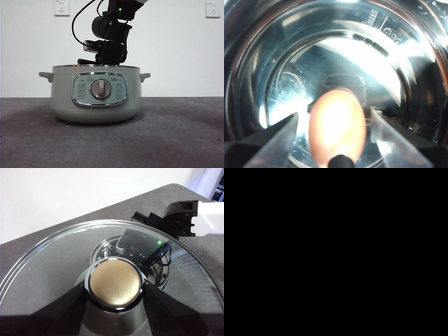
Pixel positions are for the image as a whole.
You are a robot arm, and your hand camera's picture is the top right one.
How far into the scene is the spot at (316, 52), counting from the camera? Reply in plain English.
Relative to the camera, the spot at (316, 52) sits at a depth of 5.8in.
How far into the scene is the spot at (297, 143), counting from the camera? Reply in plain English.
Relative to the camera, the spot at (297, 143) sits at a depth of 5.6in.
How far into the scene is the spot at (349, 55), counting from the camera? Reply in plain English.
Relative to the camera, the spot at (349, 55) sits at a depth of 5.7in.
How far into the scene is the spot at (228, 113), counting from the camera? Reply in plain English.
Relative to the camera, the spot at (228, 113) sits at a depth of 4.9in.
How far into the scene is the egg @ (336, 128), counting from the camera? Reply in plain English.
Relative to the camera, the egg @ (336, 128) sits at a depth of 3.9in.
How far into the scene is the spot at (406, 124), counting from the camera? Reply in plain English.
Relative to the camera, the spot at (406, 124) sits at a depth of 5.6in.
